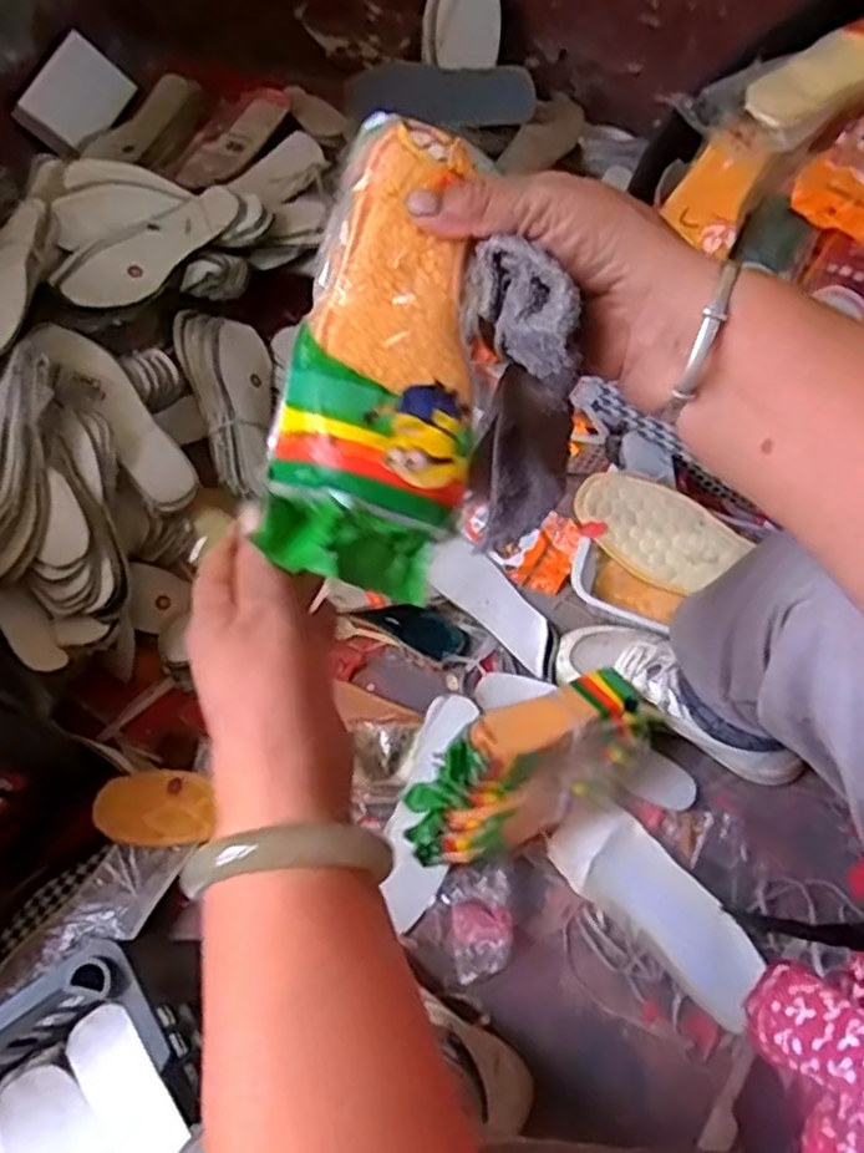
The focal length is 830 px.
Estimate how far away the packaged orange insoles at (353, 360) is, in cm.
32.6
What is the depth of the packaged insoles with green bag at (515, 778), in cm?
70.7
